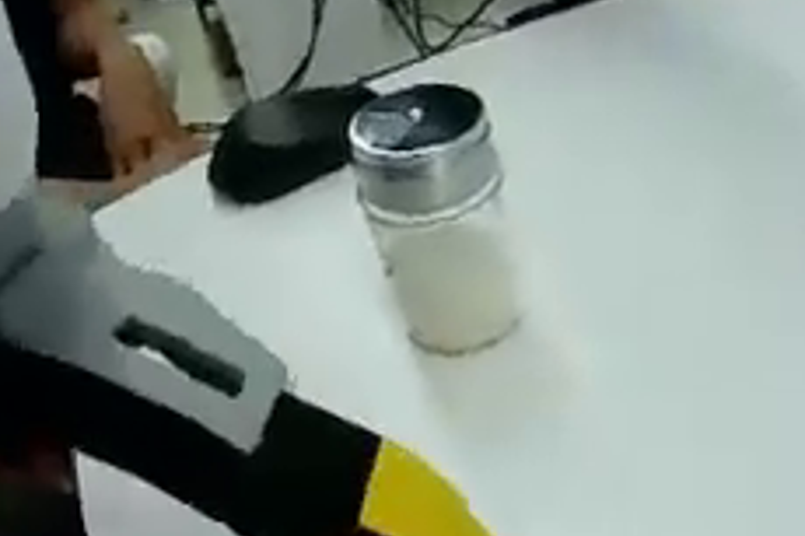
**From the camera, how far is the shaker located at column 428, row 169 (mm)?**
Approximately 211 millimetres.

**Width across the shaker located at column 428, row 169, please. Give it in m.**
I'd say 0.040 metres.

